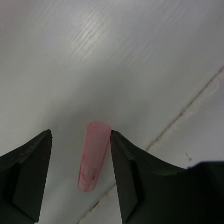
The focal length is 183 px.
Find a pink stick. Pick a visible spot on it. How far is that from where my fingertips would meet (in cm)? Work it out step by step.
Where the fingertips would meet: at (79, 135), depth ≈ 14.9 cm
Pink stick: at (94, 156), depth ≈ 20.1 cm
Ahead = object depth − fingertip depth = 20.1 − 14.9 = 5.2 cm
Right of the fingertips ≈ 1.3 cm
Down from the fingertips ≈ 3.0 cm
Total distance = √(ahead² + right² + down²) = √(5.2² + 1.3² + 3.0²) = 6.1 cm
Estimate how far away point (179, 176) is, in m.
0.042
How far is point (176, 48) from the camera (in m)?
0.178
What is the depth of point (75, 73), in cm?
18.6
